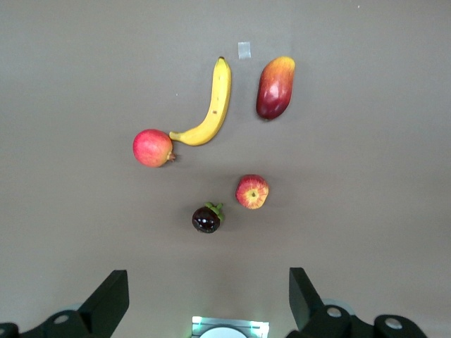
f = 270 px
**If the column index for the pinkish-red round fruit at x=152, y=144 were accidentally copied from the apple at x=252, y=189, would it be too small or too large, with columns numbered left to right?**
too large

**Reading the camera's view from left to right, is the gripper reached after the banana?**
yes

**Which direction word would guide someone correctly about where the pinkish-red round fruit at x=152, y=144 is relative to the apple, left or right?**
left

